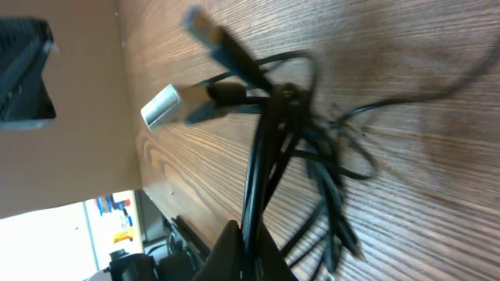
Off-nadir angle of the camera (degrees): 56 deg
